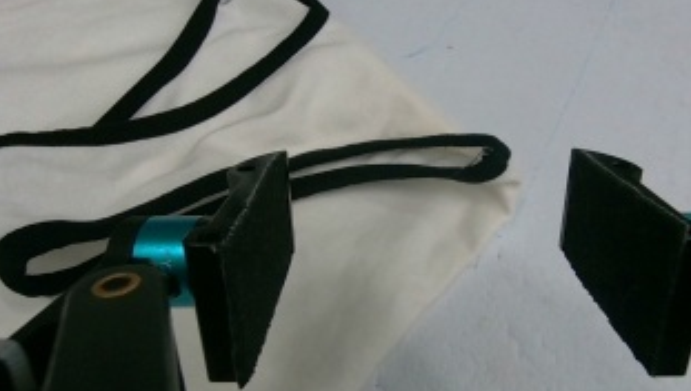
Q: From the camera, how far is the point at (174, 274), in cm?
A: 7.6
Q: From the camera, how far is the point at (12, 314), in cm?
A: 15.4
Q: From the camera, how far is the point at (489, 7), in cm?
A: 25.6
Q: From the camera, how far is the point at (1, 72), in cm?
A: 20.7
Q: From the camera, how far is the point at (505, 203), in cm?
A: 18.7
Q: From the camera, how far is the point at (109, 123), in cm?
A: 19.3
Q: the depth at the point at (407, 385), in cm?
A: 14.9
